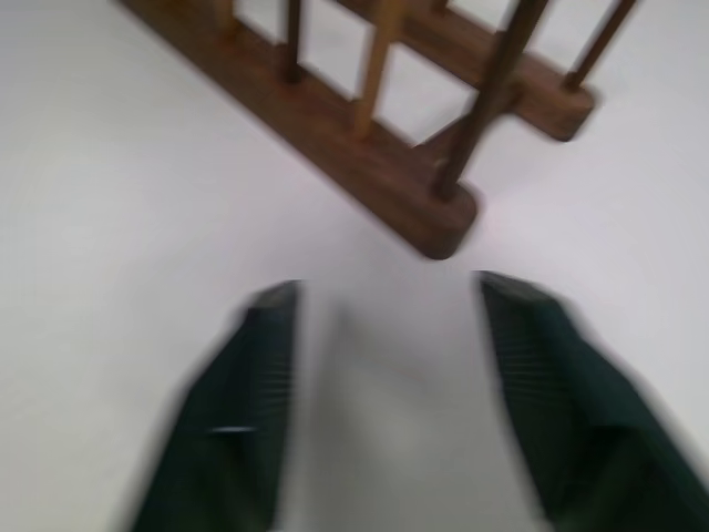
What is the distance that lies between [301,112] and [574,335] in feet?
0.428

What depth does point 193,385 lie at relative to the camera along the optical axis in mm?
70

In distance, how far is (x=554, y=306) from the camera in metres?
0.077

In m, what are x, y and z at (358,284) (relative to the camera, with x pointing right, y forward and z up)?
(0.003, 0.149, -0.006)

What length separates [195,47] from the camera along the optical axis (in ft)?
0.627

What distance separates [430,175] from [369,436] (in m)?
0.089

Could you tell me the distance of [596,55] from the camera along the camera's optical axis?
0.188 m

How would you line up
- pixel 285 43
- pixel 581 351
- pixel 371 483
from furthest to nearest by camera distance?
pixel 285 43 → pixel 371 483 → pixel 581 351

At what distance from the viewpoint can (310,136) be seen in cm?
16.7

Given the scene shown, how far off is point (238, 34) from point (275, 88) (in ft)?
0.119

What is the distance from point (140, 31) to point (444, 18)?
153 mm

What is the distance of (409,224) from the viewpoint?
155 millimetres

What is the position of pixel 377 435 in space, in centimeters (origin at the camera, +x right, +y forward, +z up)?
(0.8, 11.7, -4.5)

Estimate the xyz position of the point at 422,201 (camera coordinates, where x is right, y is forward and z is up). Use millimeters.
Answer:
(25, 148, 22)

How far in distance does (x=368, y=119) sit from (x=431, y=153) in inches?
1.07

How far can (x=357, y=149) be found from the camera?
158 mm

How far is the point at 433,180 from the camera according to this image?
150mm

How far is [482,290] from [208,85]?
160 millimetres

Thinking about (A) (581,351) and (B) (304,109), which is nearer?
(A) (581,351)

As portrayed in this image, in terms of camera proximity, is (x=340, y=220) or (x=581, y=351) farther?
(x=340, y=220)

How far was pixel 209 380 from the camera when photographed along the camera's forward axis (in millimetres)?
70

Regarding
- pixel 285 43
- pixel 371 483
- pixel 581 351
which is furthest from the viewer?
pixel 285 43

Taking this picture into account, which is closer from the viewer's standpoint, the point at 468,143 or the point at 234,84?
the point at 468,143
